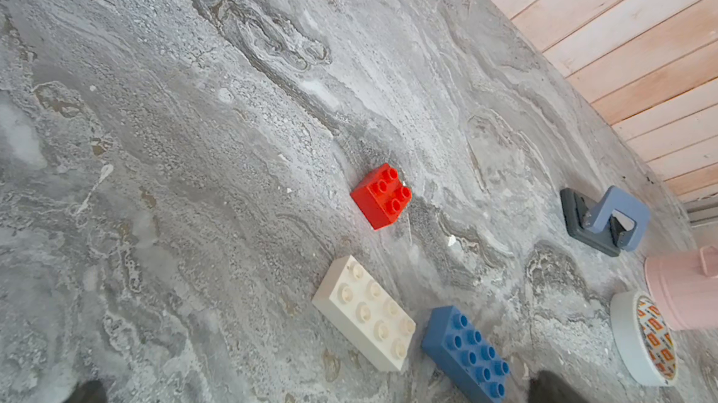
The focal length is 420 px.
Whats the length of the white lego brick
[centimeters] Answer: 6.7
Teleop here, how wide is the white lego brick so I can set the jaws, in centimeters? Answer: 3.5
